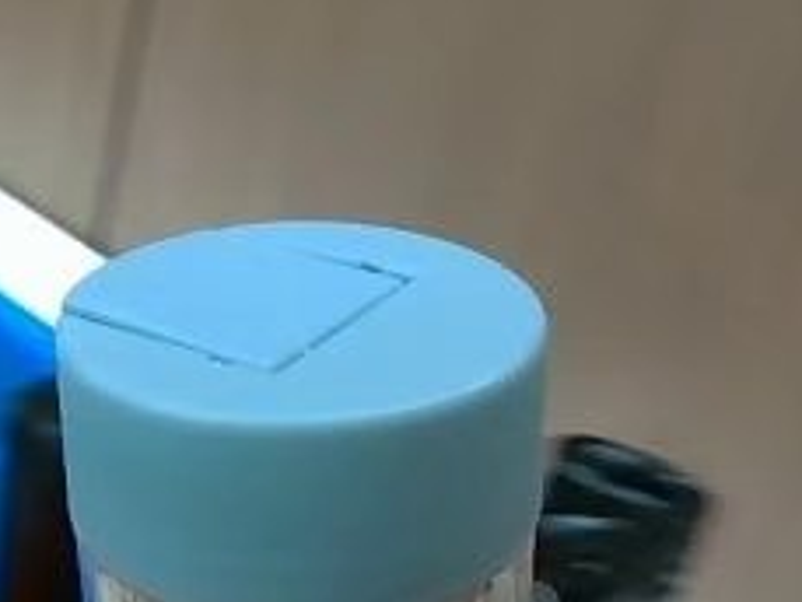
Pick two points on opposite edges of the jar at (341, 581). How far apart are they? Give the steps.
True span ≈ 4.1 cm
Endpoints: (86, 601), (530, 567)
Span in pixels = √((530 - 86)² + (601 - 567)²) = 445 px
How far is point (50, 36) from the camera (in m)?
0.733
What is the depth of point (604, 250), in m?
0.555
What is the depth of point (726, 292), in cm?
52.6
